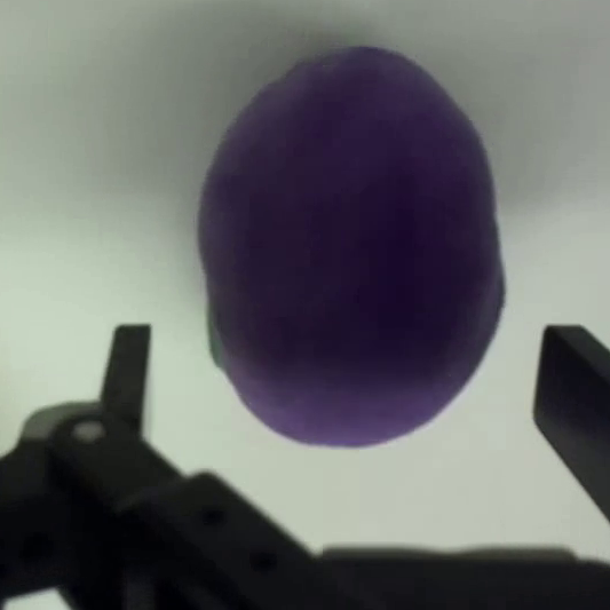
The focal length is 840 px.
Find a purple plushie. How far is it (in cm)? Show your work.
Position in the image: (353, 245)
Opposite edges: (203, 266), (498, 230)
Size in pixels = sqrt((498 - 203)^2 + (266 - 230)^2) = 297 px
Actual size ≈ 5.8 cm
Depth = focal length * actual size / size in pixels = 840 * 5.8 / 297 = 16.4 cm
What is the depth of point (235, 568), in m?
0.086
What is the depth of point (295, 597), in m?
0.080
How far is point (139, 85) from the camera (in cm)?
20.8
